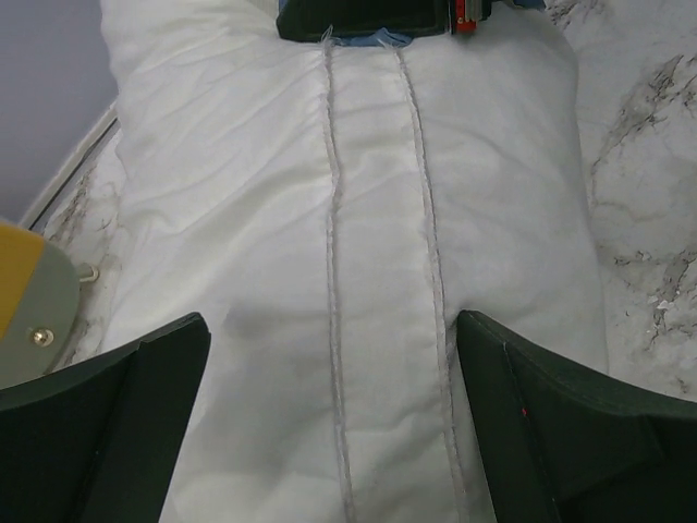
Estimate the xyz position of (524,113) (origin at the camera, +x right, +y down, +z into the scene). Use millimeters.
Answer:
(74, -66, 182)

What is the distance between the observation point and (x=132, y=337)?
0.165m

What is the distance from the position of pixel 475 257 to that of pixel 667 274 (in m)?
0.320

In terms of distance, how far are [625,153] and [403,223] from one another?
35.0 cm

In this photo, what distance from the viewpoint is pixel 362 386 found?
0.464 feet

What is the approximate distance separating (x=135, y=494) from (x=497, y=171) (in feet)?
0.512

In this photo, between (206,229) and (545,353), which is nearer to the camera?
(545,353)

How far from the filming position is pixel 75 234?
1.895 feet

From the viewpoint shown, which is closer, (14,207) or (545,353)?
(545,353)

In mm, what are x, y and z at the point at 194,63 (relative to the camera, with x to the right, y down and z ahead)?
(-76, -97, 203)

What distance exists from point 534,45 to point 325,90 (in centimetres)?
10.3

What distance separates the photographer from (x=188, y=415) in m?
0.129

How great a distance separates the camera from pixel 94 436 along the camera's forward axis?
0.269 ft

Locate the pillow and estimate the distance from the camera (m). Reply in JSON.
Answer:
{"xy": [381, 218], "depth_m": 0.157}

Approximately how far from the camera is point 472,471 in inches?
5.27

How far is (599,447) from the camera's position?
0.065m

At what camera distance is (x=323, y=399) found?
0.468ft
